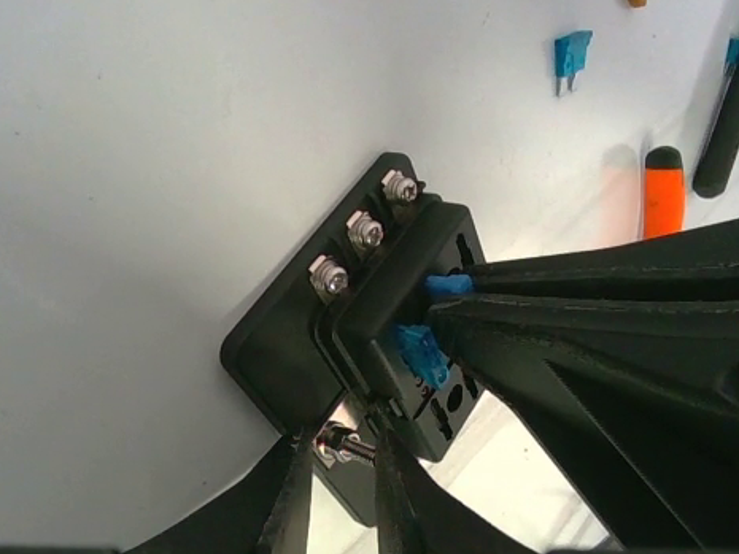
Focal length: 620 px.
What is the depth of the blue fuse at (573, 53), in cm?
21.8
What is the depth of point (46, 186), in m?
0.10
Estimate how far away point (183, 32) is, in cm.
10.9
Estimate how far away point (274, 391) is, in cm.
14.3
